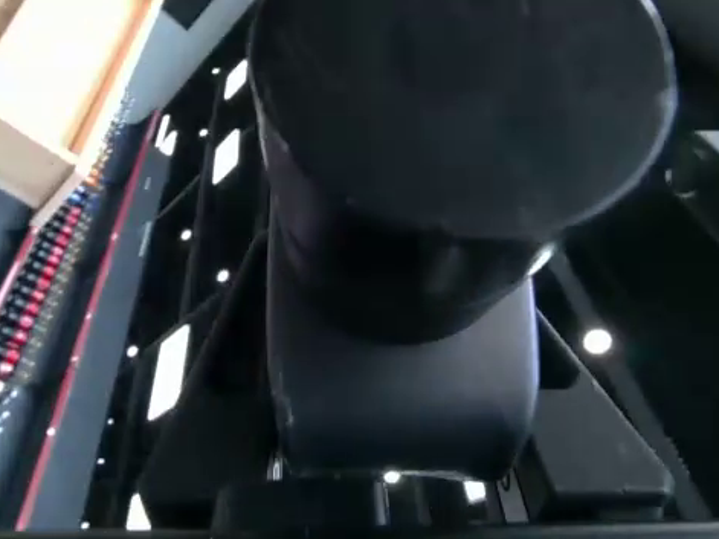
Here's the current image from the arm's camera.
From the lens, the surface at 46,194 is about 76 centimetres away.
Between the surface at 46,194 and the surface at 89,86, the distance is 25 centimetres.
Seen from the camera, the surface at 38,162 lies at a depth of 73 centimetres.
The surface at 92,135 is at a depth of 79 centimetres.
The camera sees the surface at 81,127 at a depth of 81 centimetres.
The z-distance from the camera to the surface at 12,446 is 224 centimetres.
